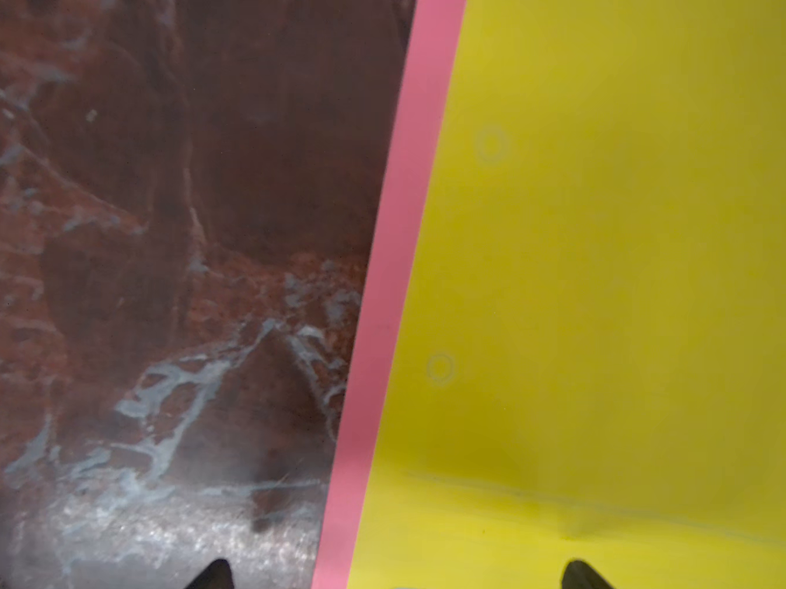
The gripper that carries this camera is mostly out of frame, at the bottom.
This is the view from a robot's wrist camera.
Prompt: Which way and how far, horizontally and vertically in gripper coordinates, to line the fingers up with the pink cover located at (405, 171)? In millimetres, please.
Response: You'd move 1mm to the right and 82mm up.

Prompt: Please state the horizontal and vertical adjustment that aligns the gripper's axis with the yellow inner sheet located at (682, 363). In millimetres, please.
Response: Move 74mm to the right and 39mm up.

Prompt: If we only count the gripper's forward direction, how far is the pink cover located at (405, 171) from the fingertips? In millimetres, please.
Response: Estimated 34mm.

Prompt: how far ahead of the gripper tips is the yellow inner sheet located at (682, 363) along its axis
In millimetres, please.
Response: Looks like 29mm.

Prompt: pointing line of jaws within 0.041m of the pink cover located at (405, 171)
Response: nope

